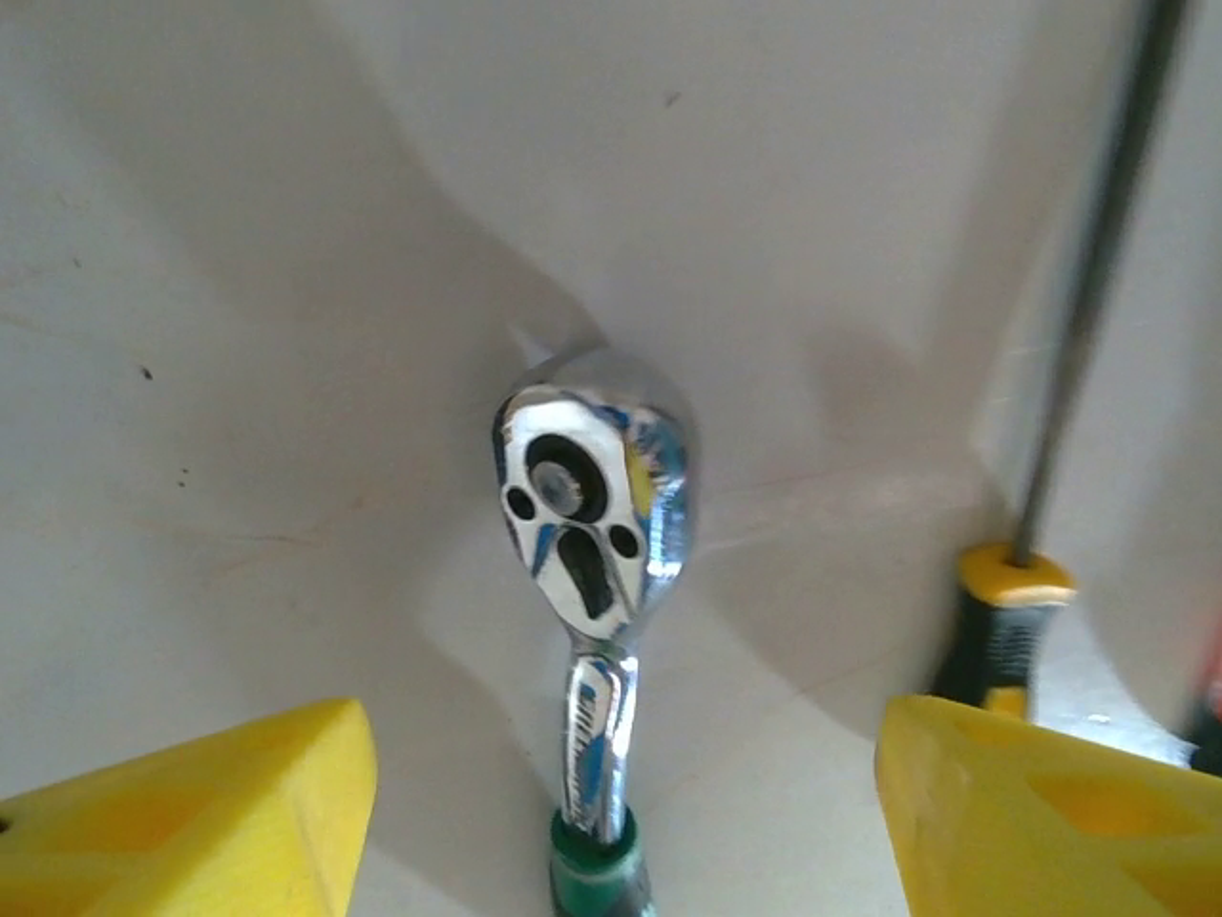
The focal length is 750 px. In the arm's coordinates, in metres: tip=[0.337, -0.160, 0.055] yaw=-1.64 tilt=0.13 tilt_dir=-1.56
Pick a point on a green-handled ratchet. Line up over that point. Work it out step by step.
Green-handled ratchet: at (583, 505)
Where the gripper would land: (607, 645)
Gap right in the picture ≈ -0.003 m
Gap up in the picture ≈ 0.024 m
Picture right, in the arm's axes = (cos(yaw), sin(yaw)) = (cos(-1.64), sin(-1.64)) = (-0.069, -0.998)
Picture up, in the arm's axes = (-sin(yaw), cos(yaw)) = (0.998, -0.069)
Move = gap right × picture right + gap up × picture up = -0.003 × (-0.069, -0.998) + 0.024 × (0.998, -0.069) = (0.024, 0.001) m
New position = tip + move = (0.337, -0.160) + (0.024, 0.001) = (0.361, -0.159) m
Length of the move = √(0.024² + 0.001²) = 0.024 m
Already lined up (within 0.02 m)? 0.024 ≥ 0.02, so no
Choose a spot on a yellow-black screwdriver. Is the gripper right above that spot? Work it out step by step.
Yellow-black screwdriver: at (1011, 602)
Where the gripper would land: (607, 645)
Gap right in the picture ≈ 0.069 m
Gap up in the picture ≈ -0.005 m (measured parallel to the ground, though from here the point appears above the landing spot)
Picture right, in the arm's axes = (cos(yaw), sin(yaw)) = (cos(-1.64), sin(-1.64)) = (-0.069, -0.998)
Picture up, in the arm's axes = (-sin(yaw), cos(yaw)) = (0.998, -0.069)
Move = gap right × picture right + gap up × picture up = 0.069 × (-0.069, -0.998) + (-0.005) × (0.998, -0.069) = (-0.010, -0.069) m
New position = tip + move = (0.337, -0.160) + (-0.010, -0.069) = (0.327, -0.229) m
Length of the move = √((-0.010)² + (-0.069)²) = 0.070 m
Lined up (within 0.02 m)? 0.070 ≥ 0.02, so no
